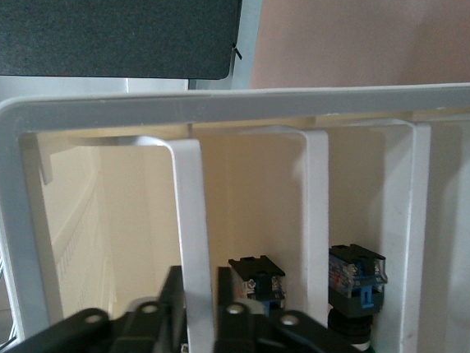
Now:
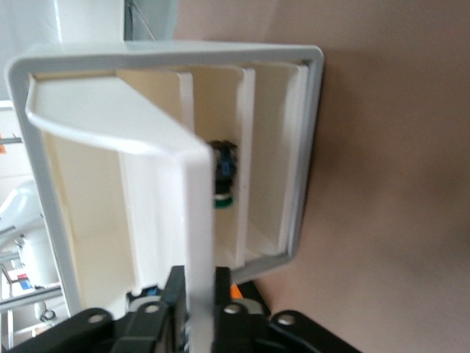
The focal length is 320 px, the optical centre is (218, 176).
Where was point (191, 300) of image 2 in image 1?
moved
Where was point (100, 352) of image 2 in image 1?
on the gripper
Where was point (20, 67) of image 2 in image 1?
[9, 119]
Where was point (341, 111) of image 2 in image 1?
out of view
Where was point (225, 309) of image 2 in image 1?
on the gripper
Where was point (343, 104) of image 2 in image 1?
out of view
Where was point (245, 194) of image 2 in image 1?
[410, 350]
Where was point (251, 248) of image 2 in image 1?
out of view
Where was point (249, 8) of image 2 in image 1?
[359, 61]
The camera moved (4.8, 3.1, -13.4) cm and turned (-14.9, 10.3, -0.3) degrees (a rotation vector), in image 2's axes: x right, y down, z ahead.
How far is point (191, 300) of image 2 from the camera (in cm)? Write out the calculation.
Same point in image 1: it moved, so can't triangulate
Depth ~ 13.8 cm
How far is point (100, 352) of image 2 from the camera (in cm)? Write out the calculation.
Same point in image 1: it moves with the camera, so can't triangulate
Depth ~ 10.6 cm
